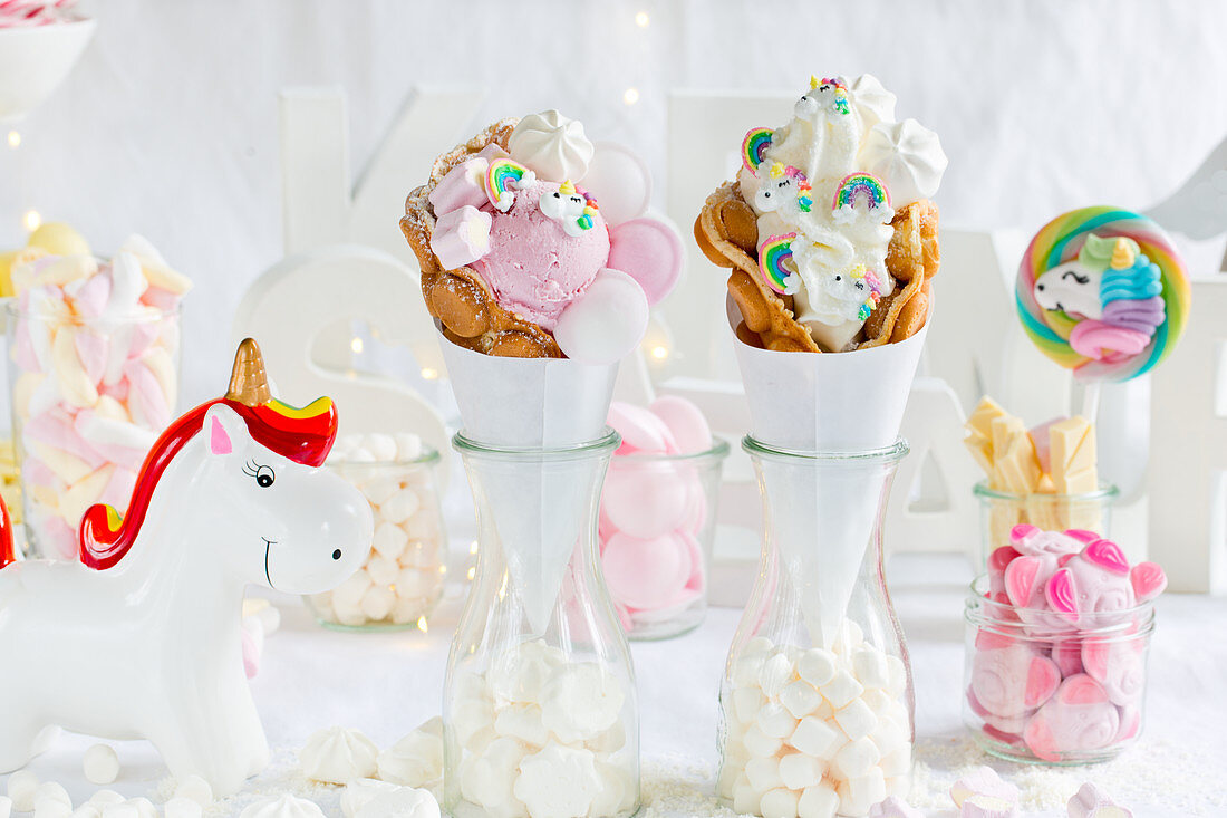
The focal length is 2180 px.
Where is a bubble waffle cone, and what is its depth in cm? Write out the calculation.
Position in the image: (778, 313)
Endpoints: (699, 248), (930, 288)
Size in the image = √((930 - 699)² + (288 - 248)²) = 234 px
True size ≈ 8.3 cm
Distance from the camera = focal length × true size / size in the image = 2180 × 8.3 / 234 = 77.3 cm
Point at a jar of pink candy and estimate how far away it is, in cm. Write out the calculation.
Position in the image: (1059, 647)
Endpoints: (1040, 760), (1079, 529)
Size in the image = √((1079 - 1040)² + (760 - 529)²) = 234 px
True size ≈ 9.3 cm
Distance from the camera = focal length × true size / size in the image = 2180 × 9.3 / 234 = 86.6 cm
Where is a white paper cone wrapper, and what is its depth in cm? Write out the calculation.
Position in the image: (532, 486)
Endpoints: (523, 357), (542, 633)
Size in the image = √((542 - 523)² + (633 - 357)²) = 277 px
True size ≈ 9.8 cm
Distance from the camera = focal length × true size / size in the image = 2180 × 9.8 / 277 = 77.1 cm
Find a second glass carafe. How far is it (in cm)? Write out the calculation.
Position in the image: (539, 646)
Endpoints: (535, 451), (542, 816)
Size in the image = √((542 - 535)² + (816 - 451)²) = 365 px
True size ≈ 13.2 cm
Distance from the camera = focal length × true size / size in the image = 2180 × 13.2 / 365 = 78.8 cm
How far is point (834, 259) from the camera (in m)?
0.76
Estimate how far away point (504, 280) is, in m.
0.76
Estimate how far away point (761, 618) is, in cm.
80.6
